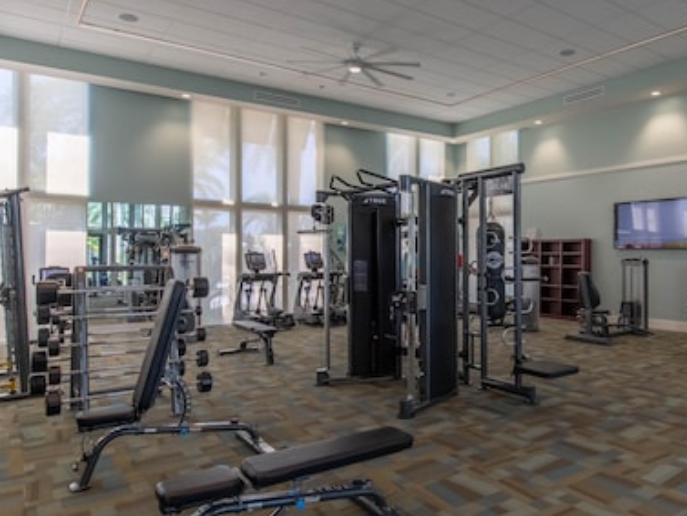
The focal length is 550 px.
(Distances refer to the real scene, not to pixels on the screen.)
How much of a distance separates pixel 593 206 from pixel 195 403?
7.79 metres

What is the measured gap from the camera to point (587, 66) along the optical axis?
318 inches

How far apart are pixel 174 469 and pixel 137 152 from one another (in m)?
7.26

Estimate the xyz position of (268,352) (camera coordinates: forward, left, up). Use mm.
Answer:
(6614, 820, -1097)

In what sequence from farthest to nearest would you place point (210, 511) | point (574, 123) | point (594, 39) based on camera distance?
point (574, 123) → point (594, 39) → point (210, 511)

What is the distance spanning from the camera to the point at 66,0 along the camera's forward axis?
6.92 meters

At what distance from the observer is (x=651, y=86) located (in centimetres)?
799

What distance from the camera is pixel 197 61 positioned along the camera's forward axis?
8785mm

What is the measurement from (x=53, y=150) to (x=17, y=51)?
1494 mm

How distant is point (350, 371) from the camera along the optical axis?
572cm

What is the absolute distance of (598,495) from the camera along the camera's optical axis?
276cm

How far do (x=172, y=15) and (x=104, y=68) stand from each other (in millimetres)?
2180

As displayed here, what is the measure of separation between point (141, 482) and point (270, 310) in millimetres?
5873

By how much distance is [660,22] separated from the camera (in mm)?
6373

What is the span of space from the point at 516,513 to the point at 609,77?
26.5ft

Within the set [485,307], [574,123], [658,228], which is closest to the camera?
[485,307]

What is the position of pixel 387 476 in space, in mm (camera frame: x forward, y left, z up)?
(3185, -267, -1263)

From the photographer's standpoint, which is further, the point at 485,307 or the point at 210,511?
the point at 485,307

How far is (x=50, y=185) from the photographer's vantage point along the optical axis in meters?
9.22

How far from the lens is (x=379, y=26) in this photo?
7132mm

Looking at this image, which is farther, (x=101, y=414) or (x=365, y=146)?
(x=365, y=146)

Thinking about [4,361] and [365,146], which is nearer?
[4,361]

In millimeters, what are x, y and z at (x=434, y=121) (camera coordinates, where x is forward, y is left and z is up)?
(12041, -2060, 3037)
